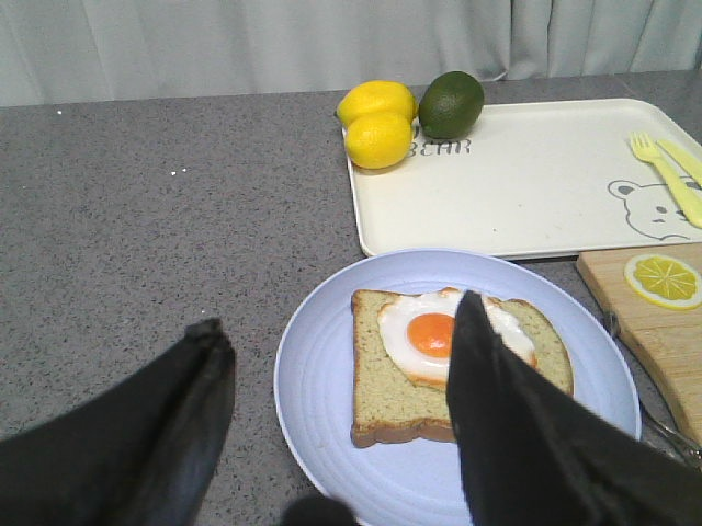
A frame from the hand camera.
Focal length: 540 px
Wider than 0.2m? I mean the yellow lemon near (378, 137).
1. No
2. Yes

1

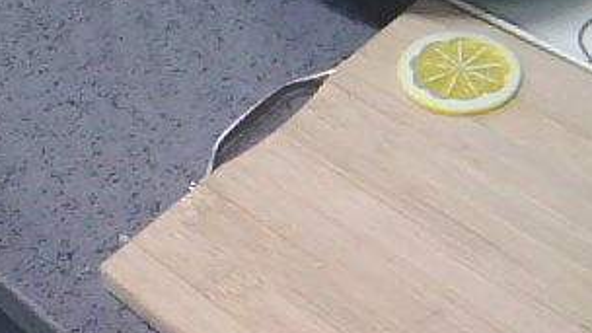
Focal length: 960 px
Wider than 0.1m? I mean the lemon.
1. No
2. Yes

1

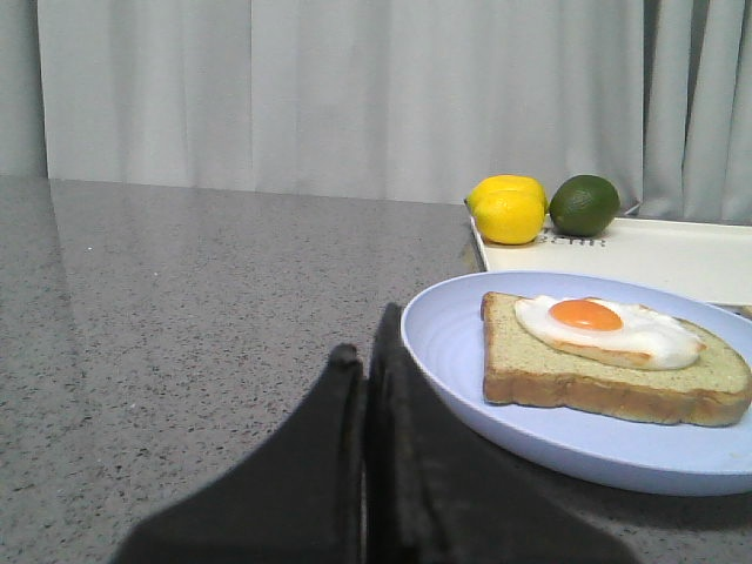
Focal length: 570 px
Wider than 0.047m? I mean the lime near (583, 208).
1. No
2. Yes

2

